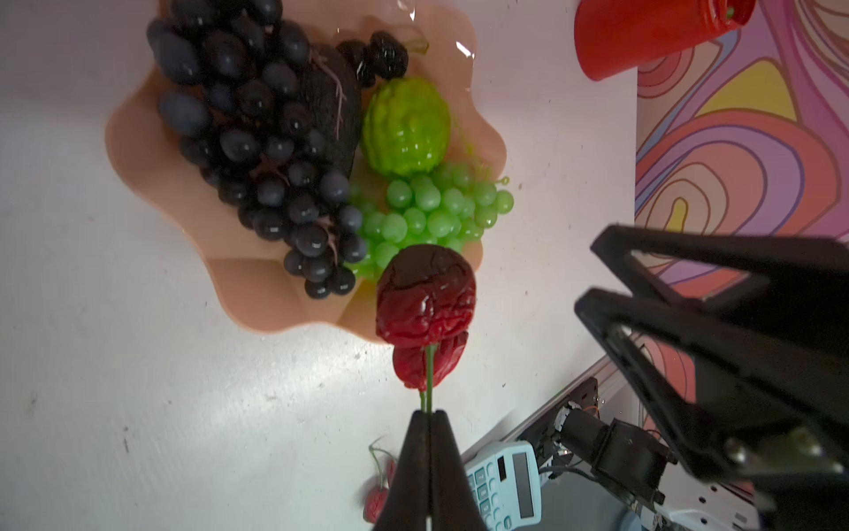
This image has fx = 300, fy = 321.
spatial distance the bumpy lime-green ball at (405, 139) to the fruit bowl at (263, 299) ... 135 millimetres
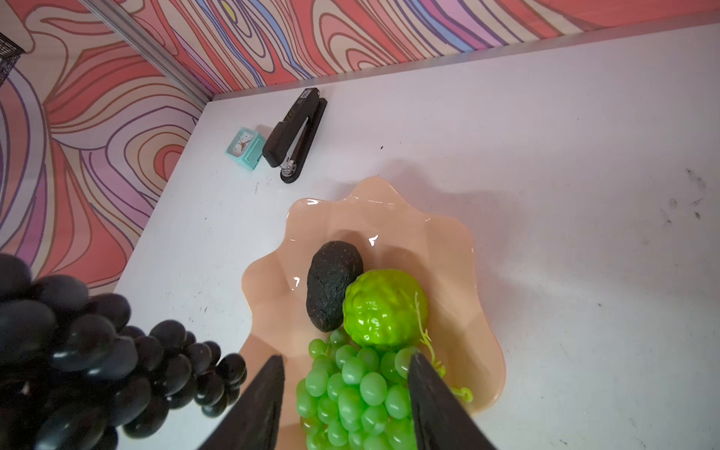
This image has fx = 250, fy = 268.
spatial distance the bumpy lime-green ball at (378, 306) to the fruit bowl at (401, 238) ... 84 millimetres
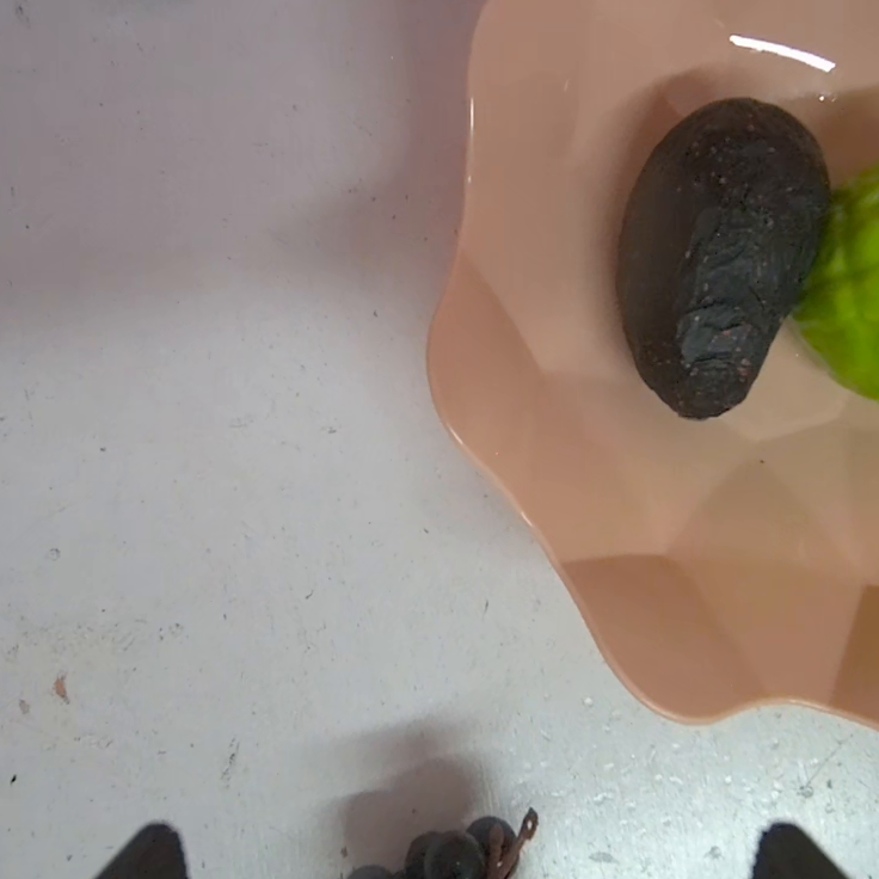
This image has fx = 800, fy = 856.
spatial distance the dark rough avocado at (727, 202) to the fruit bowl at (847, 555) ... 120 millimetres
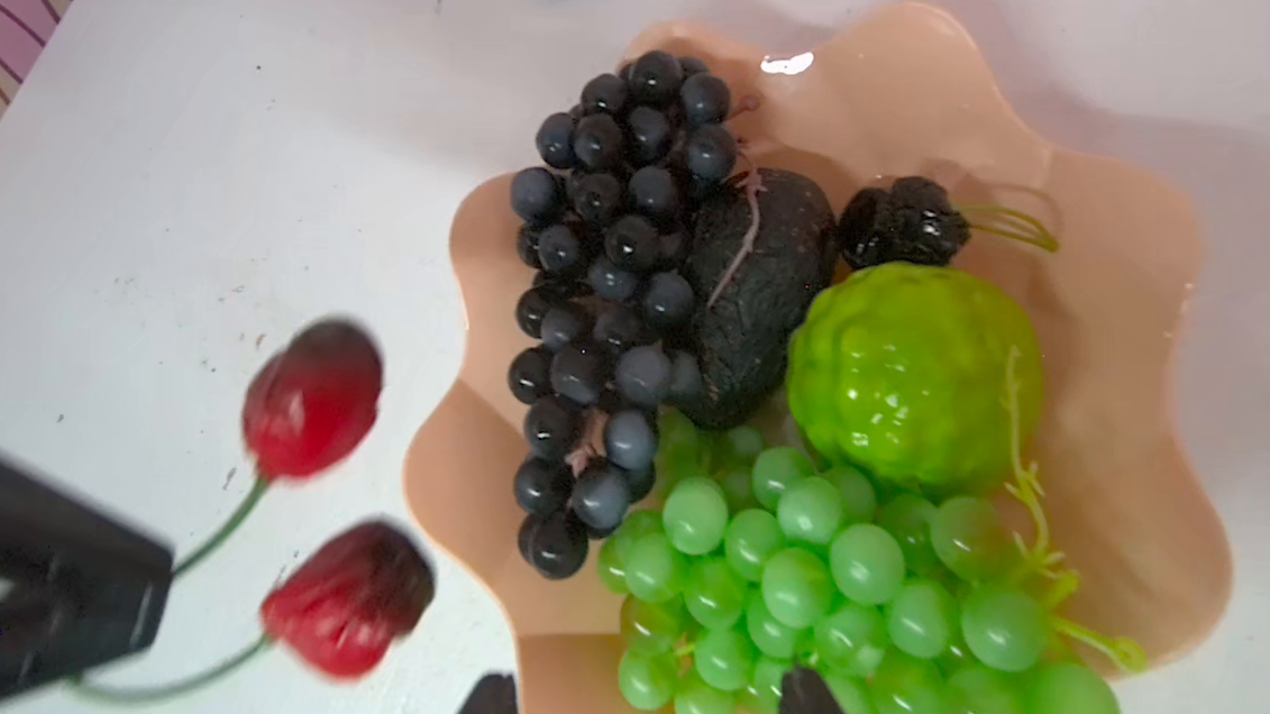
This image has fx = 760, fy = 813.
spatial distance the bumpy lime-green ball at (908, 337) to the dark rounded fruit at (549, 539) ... 122 millimetres
